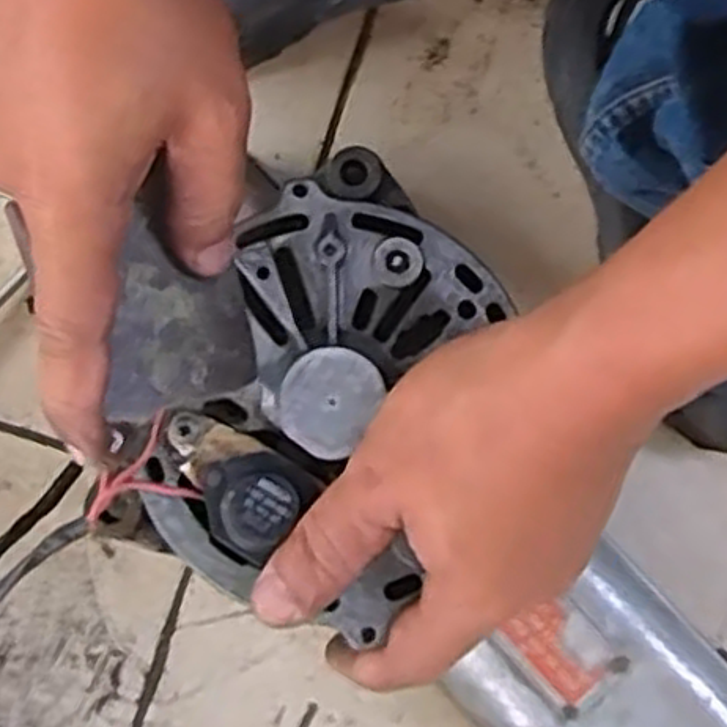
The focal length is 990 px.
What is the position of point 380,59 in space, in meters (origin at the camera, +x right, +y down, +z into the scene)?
(0.010, -0.186, 0.581)

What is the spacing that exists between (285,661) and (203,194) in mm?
341

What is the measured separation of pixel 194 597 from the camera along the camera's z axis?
0.561m

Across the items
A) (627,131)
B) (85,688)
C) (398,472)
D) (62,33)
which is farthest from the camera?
(85,688)

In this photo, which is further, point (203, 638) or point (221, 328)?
point (203, 638)

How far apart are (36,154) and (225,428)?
113mm

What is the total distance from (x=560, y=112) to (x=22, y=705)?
43.5 centimetres

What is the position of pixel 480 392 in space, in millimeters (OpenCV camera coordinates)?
(32, 7, 274)

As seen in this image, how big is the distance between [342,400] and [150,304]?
0.067 metres

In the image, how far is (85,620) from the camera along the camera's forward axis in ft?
1.839

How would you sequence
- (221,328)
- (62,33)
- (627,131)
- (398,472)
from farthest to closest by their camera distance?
(627,131) → (221,328) → (398,472) → (62,33)

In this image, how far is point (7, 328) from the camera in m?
0.571

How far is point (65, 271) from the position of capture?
0.260m

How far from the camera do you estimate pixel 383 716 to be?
1.824 ft

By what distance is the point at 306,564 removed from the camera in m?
0.302

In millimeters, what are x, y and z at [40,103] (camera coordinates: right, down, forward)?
(-82, -66, 242)

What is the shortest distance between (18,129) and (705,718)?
1.303 feet

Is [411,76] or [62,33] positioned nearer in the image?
[62,33]

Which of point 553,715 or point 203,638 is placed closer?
point 553,715

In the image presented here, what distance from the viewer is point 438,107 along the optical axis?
0.581m

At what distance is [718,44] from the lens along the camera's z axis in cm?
43.1

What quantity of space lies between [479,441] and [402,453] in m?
0.025

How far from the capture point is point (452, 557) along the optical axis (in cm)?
28.6
